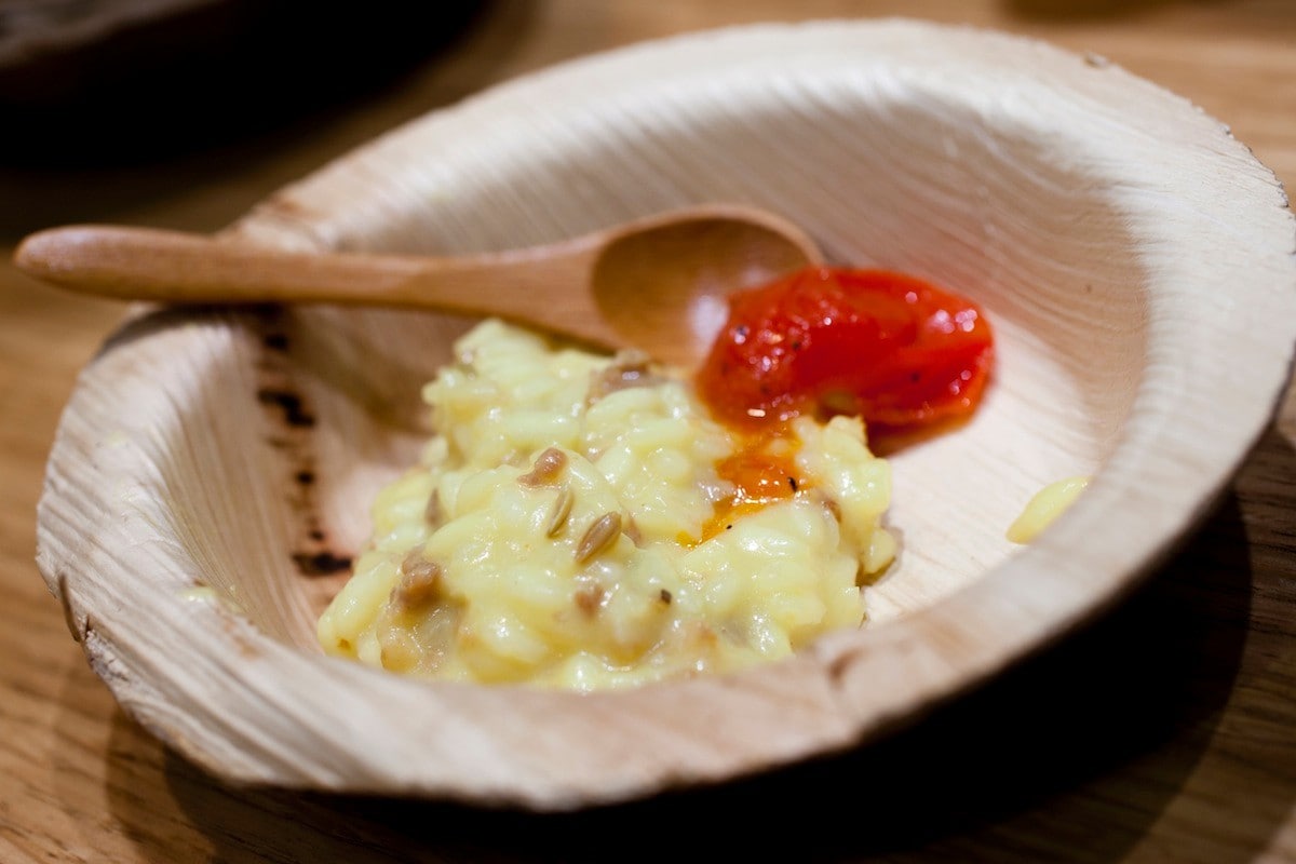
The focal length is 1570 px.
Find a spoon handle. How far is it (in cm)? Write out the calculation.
Pixel: (310, 272)
Opposite edges: (14, 257), (584, 298)
Size in pixels = √((584 - 14)² + (298 - 257)²) = 571 px
Physical size ≈ 8.6 cm
Distance from the camera = focal length · physical size / size in pixels = 1570 · 8.6 / 571 = 23.6 cm
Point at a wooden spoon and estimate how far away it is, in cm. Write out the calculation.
Pixel: (513, 284)
Opposite edges: (14, 258), (818, 258)
Size in pixels = 818 - 14 = 804 px
Physical size ≈ 12.5 cm
Distance from the camera = focal length · physical size / size in pixels = 1570 · 12.5 / 804 = 24.4 cm
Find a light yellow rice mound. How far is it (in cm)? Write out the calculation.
Pixel: (602, 530)
Opposite edges: (372, 534), (886, 530)
Size in pixels = √((886 - 372)² + (534 - 530)²) = 514 px
Physical size ≈ 6.6 cm
Distance from the camera = focal length · physical size / size in pixels = 1570 · 6.6 / 514 = 20.2 cm
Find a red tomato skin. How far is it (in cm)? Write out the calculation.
Pixel: (848, 350)
Opposite edges: (707, 355), (993, 342)
Size in pixels = √((993 - 707)² + (355 - 342)²) = 286 px
Physical size ≈ 4.2 cm
Distance from the camera = focal length · physical size / size in pixels = 1570 · 4.2 / 286 = 23.1 cm
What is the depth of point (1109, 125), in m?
0.22
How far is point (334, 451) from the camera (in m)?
0.25
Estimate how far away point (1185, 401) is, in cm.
17.5
